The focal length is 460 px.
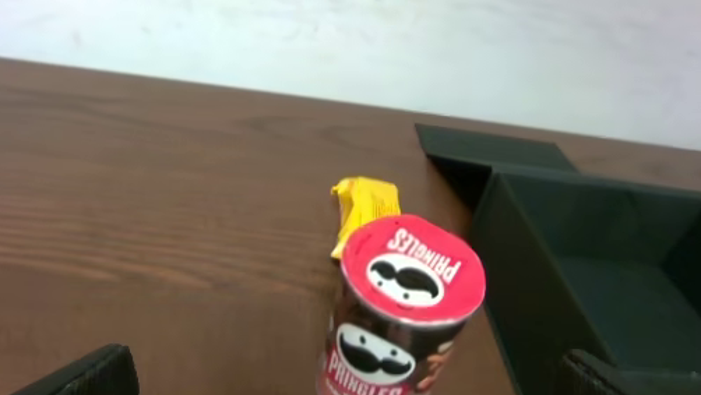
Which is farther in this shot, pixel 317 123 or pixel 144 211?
pixel 317 123

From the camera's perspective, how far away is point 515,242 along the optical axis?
316 millimetres

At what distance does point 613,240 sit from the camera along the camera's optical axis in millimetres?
406

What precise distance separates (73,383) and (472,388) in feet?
0.854

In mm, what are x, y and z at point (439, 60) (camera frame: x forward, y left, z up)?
(617, -118, 183)

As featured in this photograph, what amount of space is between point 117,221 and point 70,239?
0.036m

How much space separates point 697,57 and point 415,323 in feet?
2.250

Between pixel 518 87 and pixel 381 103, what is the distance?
7.62 inches

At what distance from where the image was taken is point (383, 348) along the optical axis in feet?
0.663

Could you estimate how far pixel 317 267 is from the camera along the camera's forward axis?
0.349 m

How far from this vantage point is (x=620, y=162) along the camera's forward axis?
61.4 centimetres

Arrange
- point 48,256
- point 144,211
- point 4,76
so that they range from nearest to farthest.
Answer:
point 48,256 → point 144,211 → point 4,76

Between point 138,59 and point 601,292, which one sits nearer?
point 601,292

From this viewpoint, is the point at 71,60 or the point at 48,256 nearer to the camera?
the point at 48,256

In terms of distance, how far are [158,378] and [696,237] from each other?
0.436 meters

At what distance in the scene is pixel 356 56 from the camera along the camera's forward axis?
60.5 cm

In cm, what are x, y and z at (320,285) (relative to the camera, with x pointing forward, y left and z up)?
(33.3, 2.3, -6.5)

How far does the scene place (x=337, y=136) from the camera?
53.2 centimetres

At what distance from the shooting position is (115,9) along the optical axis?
0.551 meters

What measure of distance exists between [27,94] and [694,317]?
684 millimetres

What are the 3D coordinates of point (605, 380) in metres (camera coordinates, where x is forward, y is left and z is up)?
(0.078, -0.044, -0.032)

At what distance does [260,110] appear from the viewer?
21.72 inches

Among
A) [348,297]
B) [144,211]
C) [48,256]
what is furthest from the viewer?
[144,211]
